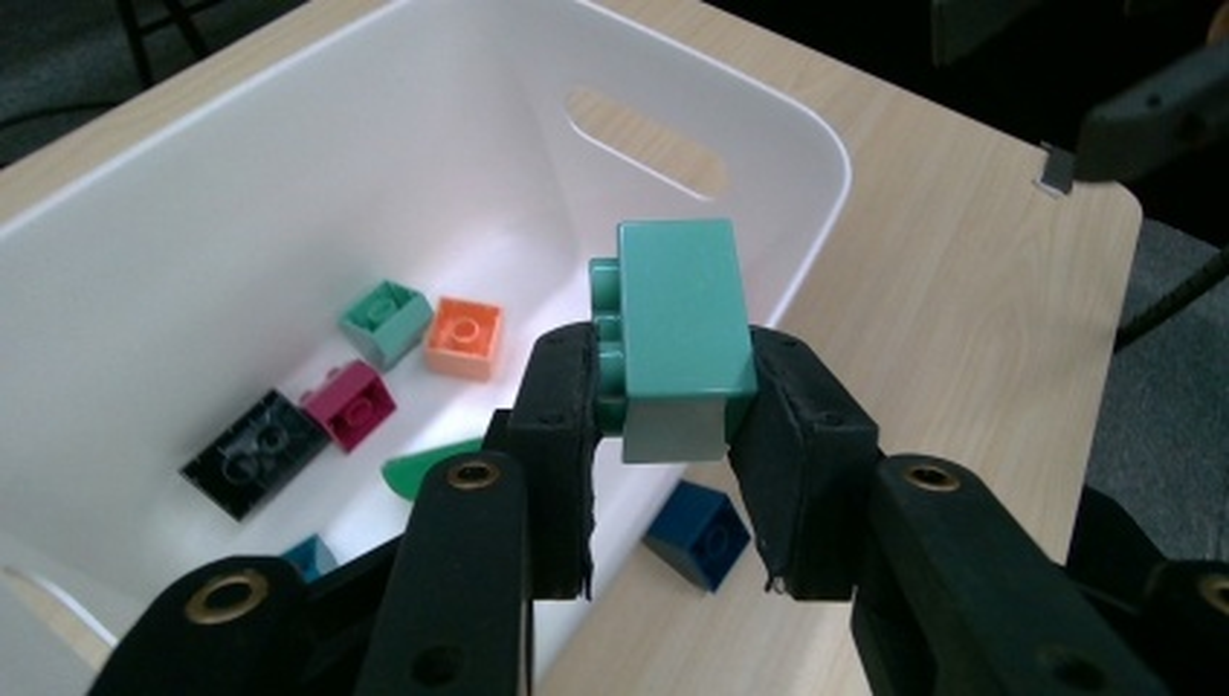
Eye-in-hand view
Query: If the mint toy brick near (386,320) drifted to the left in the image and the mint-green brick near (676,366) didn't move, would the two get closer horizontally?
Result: no
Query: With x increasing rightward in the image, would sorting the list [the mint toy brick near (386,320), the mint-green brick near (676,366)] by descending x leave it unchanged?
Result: no
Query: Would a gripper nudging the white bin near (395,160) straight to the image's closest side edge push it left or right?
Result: left
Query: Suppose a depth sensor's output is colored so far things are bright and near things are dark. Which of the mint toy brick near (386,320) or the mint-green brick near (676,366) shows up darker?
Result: the mint-green brick
